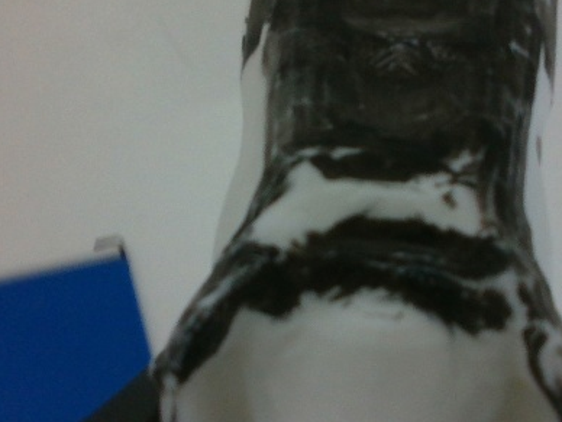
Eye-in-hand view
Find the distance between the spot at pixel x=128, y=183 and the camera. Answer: It's about 24.0 centimeters away.
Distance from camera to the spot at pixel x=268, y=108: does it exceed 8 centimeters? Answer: Yes.
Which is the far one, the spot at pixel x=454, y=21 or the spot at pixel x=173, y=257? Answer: The spot at pixel x=173, y=257 is farther.
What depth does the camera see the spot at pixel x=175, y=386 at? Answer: The camera is 9.1 centimeters from the spot at pixel x=175, y=386.
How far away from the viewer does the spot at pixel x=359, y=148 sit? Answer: The camera is 9.4 centimeters from the spot at pixel x=359, y=148.
